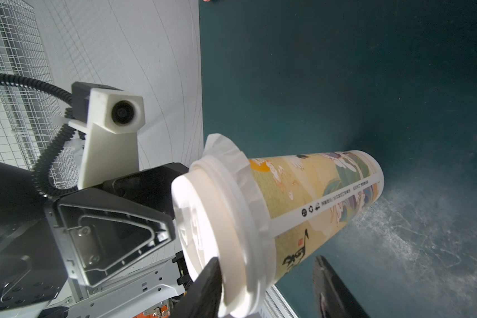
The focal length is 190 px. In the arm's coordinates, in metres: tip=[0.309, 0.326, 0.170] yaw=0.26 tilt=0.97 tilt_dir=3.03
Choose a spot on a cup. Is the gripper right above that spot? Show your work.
Cup: pixel (259, 211)
Where the gripper would land: (262, 270)
Offset right in the image ≈ -0.001 m
Offset up in the image ≈ 0.029 m
Image right, in the arm's axes = (cos(yaw), sin(yaw)) = (cos(0.26), sin(0.26)) = (0.966, 0.257)
Image up, in the arm's axes = (-sin(yaw), cos(yaw)) = (-0.257, 0.966)
Move = offset right × image right + offset up × image up = -0.001 × (0.966, 0.257) + 0.029 × (-0.257, 0.966) = (-0.008, 0.028) m
Goal = tip + move = (0.309, 0.326) + (-0.008, 0.028) = (0.301, 0.354) m
Length of the move = √((-0.008)² + 0.028²) = 0.029 m
Lined up (within 0.02 m)? 0.029 ≥ 0.02, so no
